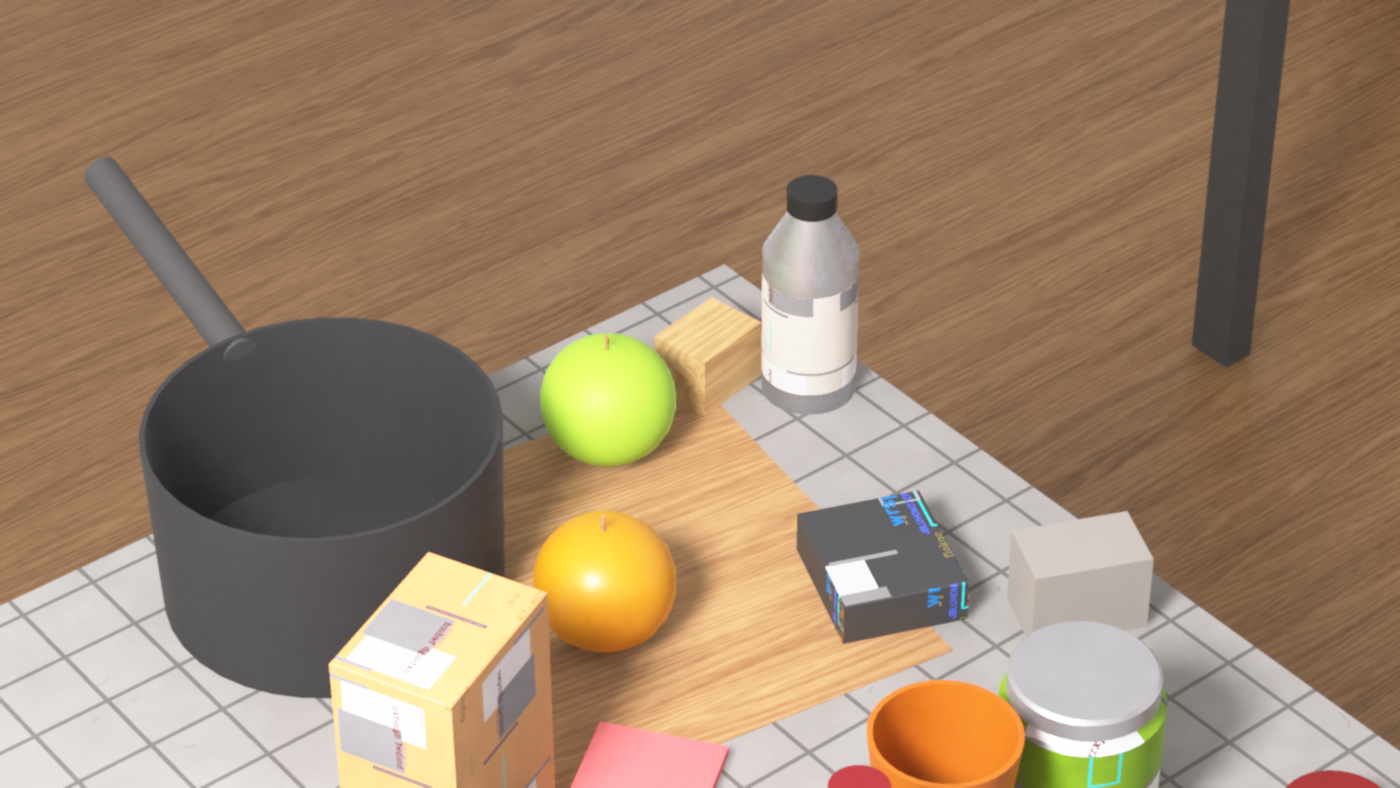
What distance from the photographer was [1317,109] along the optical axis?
3.827 metres

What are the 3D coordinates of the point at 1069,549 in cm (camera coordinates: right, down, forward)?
(20.5, 8.6, 199.1)

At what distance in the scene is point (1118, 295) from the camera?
11.689ft

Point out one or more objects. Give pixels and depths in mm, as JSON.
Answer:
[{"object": "block", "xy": [1080, 573], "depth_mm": 1977}]

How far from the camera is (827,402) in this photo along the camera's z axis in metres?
2.165

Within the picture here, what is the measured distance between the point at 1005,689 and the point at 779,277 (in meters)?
0.360

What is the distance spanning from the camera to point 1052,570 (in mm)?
1976

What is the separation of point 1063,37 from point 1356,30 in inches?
12.76

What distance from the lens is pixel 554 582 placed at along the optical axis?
1.961m

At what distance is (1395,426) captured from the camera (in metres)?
3.395

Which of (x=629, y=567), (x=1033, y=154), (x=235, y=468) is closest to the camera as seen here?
(x=629, y=567)

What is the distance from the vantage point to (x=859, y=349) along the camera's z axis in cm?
349.4

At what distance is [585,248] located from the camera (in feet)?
11.908

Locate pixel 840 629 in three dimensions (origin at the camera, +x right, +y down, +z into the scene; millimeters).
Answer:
(78, 131, 2002)

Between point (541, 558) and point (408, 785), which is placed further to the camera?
point (541, 558)

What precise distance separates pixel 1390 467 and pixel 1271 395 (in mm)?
147

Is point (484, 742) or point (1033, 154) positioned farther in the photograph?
point (1033, 154)

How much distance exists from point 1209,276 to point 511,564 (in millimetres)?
1507
